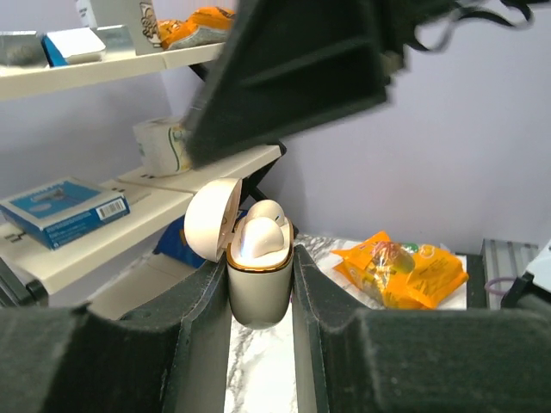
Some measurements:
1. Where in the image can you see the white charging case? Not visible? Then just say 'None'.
(x=257, y=292)
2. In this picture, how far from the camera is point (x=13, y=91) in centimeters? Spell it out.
Thirty-two centimetres
